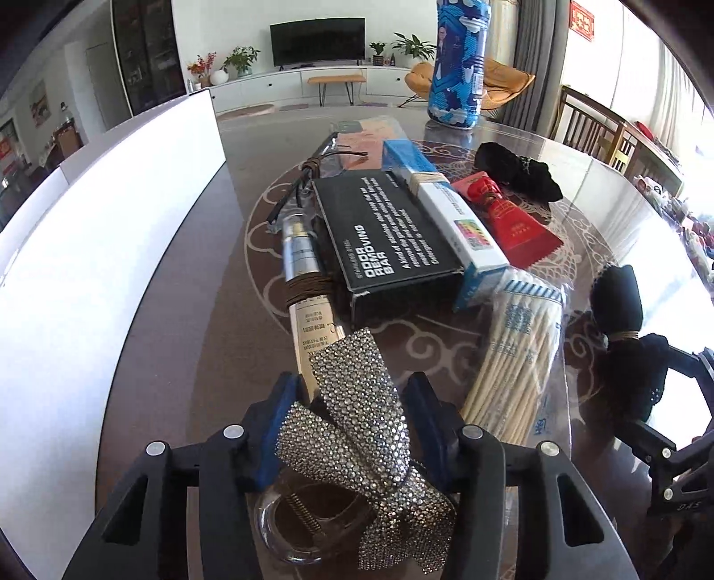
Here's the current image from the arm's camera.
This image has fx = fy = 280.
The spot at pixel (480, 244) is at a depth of 0.129 meters.
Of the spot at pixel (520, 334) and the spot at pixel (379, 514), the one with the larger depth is the spot at pixel (520, 334).
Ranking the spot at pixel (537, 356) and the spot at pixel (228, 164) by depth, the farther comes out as the spot at pixel (228, 164).
